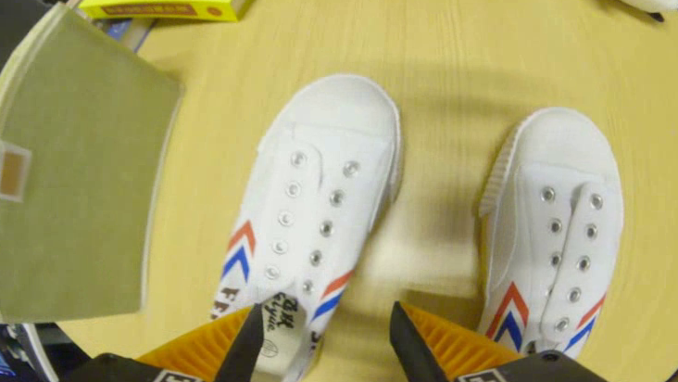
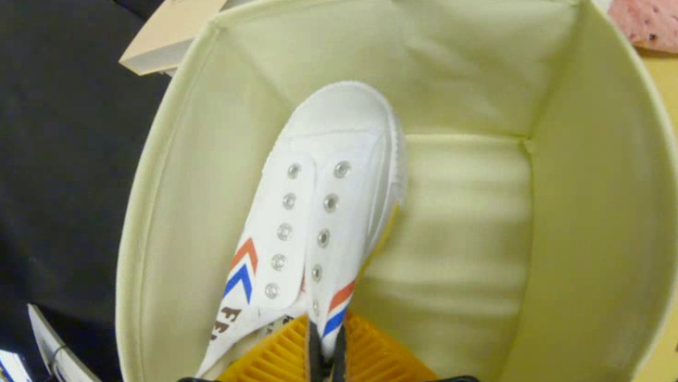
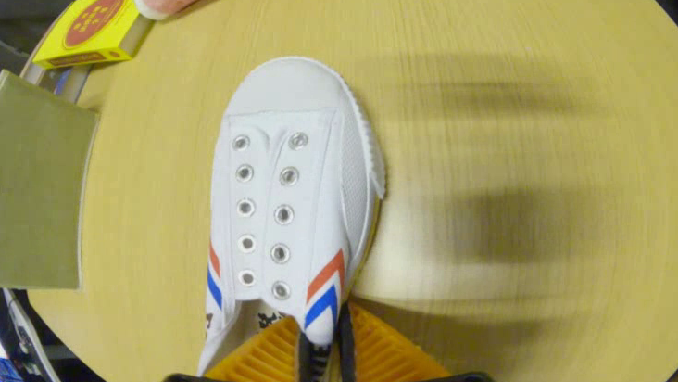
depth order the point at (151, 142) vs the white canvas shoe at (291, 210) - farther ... The point at (151, 142)
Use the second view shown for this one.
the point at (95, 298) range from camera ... 0.51 metres
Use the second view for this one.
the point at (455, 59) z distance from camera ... 0.13 metres
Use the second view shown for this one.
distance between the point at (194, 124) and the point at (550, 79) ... 0.19 metres
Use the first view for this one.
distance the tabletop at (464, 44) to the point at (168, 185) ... 0.29 metres
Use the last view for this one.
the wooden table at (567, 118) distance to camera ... 0.14 metres
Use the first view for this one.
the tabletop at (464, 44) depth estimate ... 0.19 metres
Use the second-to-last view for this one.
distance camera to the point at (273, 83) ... 0.17 metres
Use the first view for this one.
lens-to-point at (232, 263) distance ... 0.16 metres
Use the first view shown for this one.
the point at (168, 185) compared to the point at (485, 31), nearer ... The point at (485, 31)
